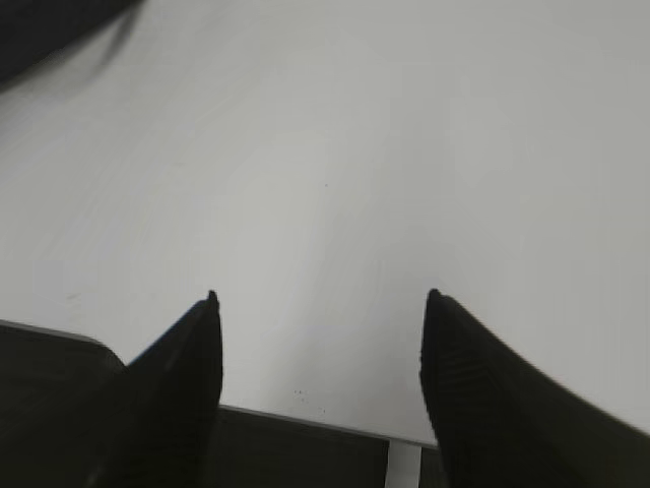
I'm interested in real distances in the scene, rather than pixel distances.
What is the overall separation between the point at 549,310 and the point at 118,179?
1.117 ft

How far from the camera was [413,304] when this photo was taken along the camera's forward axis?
1.159 ft

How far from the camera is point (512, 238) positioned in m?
0.382

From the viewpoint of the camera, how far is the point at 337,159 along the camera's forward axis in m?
0.419

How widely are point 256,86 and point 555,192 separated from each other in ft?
0.896

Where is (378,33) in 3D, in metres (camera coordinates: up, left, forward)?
(0.192, -0.051, 0.499)

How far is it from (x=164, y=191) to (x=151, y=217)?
0.024 meters

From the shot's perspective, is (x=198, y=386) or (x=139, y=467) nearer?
(x=139, y=467)

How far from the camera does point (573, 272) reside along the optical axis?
36.7 cm

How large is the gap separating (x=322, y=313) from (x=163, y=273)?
0.119m

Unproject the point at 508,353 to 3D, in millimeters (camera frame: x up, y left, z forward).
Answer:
(-24, -34, 94)

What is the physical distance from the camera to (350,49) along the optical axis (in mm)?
486

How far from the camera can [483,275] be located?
1.200 ft

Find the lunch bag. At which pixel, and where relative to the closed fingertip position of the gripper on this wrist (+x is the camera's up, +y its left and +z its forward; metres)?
(51, 24), offset (0.191, 0.227, 0.294)

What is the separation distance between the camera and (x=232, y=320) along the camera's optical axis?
0.344 meters

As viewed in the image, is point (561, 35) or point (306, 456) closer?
point (306, 456)

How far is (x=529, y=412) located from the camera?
74mm
